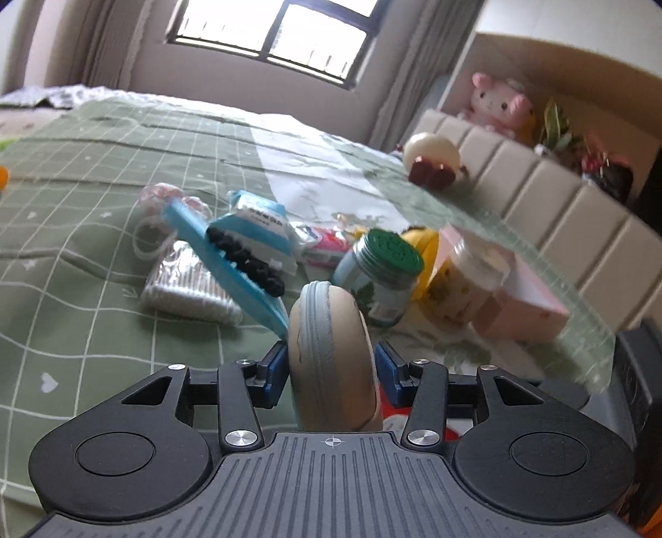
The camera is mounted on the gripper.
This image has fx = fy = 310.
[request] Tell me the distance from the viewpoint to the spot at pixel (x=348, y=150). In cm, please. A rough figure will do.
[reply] 106
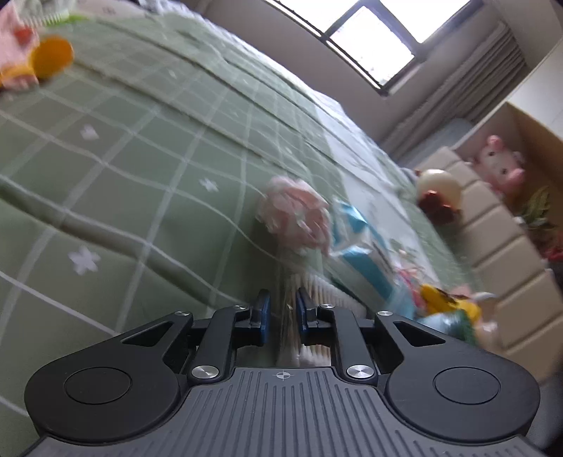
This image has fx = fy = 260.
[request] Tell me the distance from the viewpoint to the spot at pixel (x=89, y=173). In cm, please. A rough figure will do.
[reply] 12
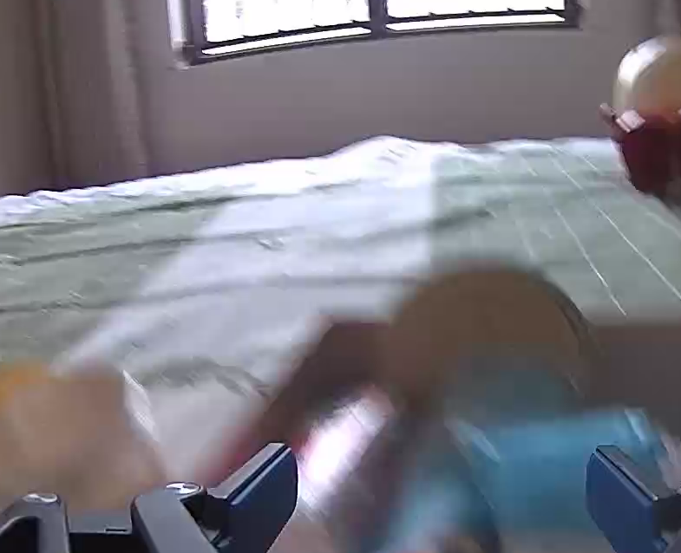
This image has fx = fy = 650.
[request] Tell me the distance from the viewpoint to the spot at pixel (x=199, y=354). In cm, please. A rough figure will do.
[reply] 47
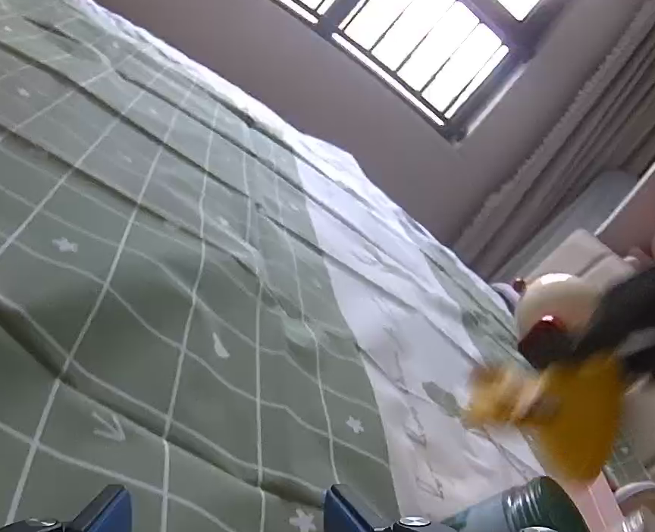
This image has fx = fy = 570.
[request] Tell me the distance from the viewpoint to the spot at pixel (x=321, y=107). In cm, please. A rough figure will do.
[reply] 212
